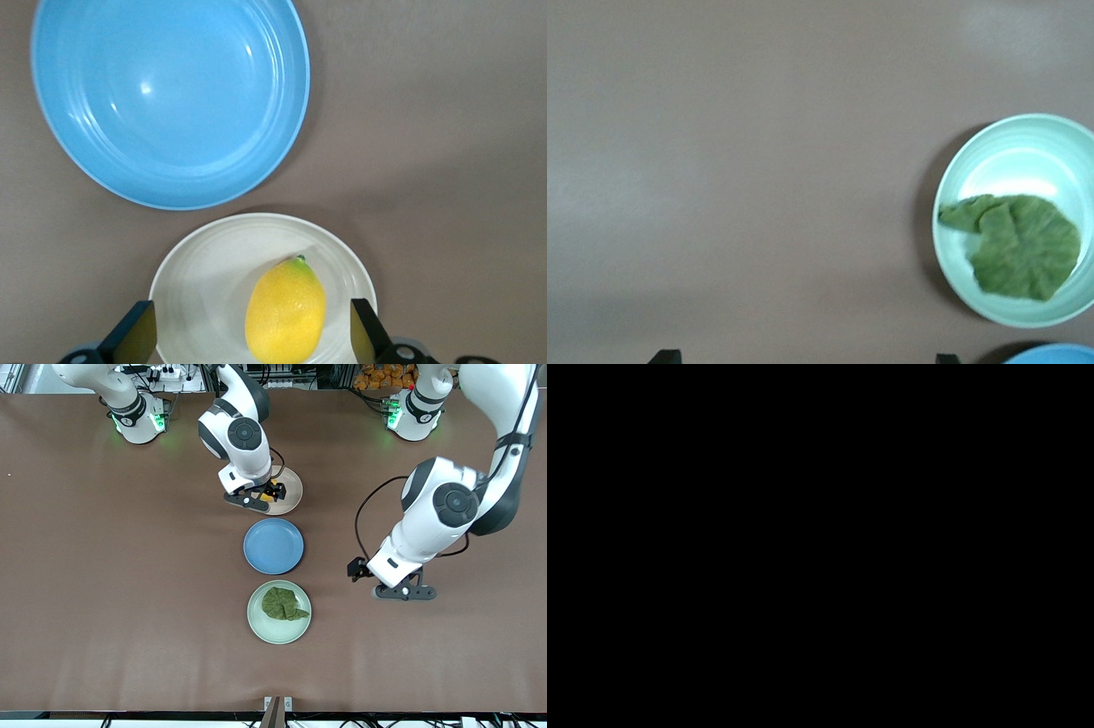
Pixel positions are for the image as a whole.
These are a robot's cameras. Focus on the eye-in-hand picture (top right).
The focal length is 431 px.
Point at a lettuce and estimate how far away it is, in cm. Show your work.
Pixel: (1022, 247)
Endpoints: (1009, 194), (1009, 297)
Size in pixels = 297 - 194 = 103 px
True size ≈ 9.8 cm
Distance = focal length * true size / size in pixels = 431 * 9.8 / 103 = 41.0 cm
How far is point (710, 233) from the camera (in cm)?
39.1
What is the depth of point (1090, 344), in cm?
43.4
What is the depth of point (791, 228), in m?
0.399
